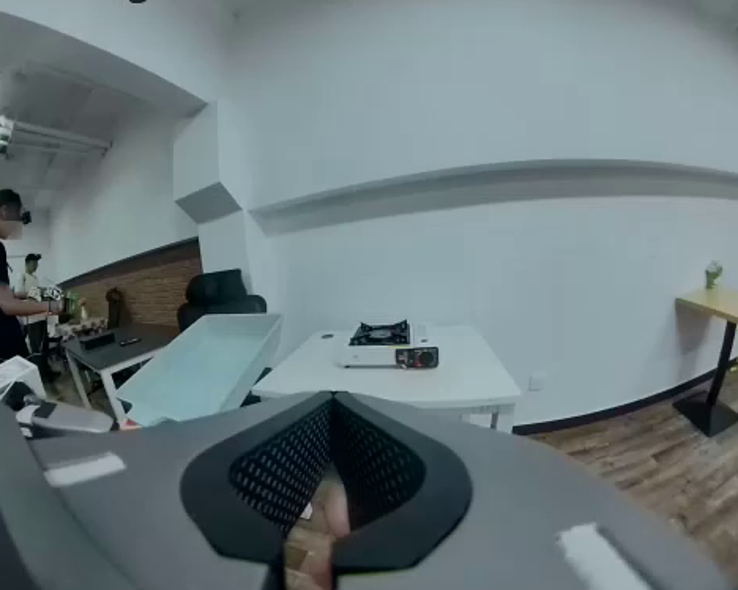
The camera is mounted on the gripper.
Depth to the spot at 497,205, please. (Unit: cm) 107.6 cm
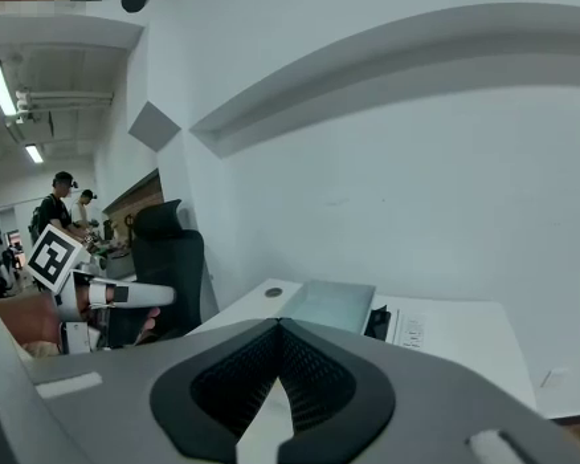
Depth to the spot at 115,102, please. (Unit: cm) 160.1 cm
